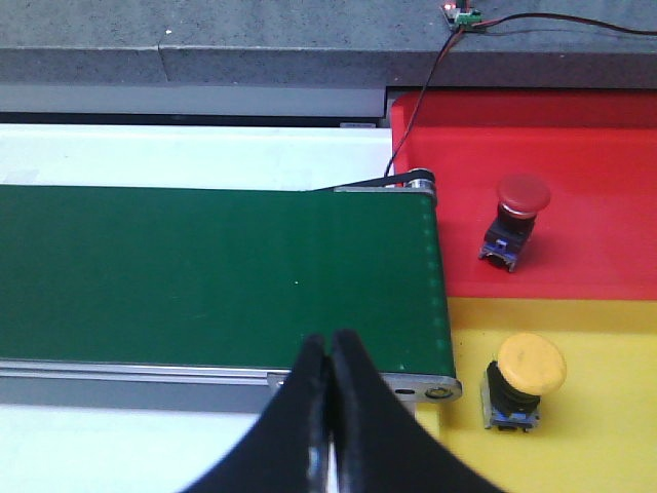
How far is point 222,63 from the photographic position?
19.41 inches

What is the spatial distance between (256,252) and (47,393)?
0.175m

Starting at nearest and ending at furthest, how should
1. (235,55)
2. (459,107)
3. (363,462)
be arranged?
1. (363,462)
2. (235,55)
3. (459,107)

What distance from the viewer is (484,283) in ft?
1.249

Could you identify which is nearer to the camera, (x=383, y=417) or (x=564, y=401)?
(x=383, y=417)

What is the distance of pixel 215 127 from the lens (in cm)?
55.6

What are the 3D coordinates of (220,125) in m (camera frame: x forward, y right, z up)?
(0.567, -0.118, 0.122)

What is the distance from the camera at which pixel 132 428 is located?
349 mm

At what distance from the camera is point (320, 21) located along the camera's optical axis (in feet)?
1.676

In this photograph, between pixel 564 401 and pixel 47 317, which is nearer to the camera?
pixel 47 317

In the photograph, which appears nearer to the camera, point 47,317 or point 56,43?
point 47,317

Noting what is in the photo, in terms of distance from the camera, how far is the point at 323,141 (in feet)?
1.766

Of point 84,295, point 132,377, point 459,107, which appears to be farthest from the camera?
point 459,107

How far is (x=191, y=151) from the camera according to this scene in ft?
1.745

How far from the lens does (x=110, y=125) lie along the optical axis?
56.8 centimetres

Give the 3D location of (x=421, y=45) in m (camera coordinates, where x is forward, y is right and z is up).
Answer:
(0.479, 0.091, 0.178)

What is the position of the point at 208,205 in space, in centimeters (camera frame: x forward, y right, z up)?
(38.5, -8.9, 2.2)

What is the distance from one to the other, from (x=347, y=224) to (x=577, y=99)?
0.302 meters

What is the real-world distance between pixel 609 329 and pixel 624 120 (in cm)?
25.6

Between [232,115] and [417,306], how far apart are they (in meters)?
0.338

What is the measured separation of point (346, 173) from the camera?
506mm

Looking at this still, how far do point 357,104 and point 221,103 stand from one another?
0.147 metres

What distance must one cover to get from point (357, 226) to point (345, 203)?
2.4cm
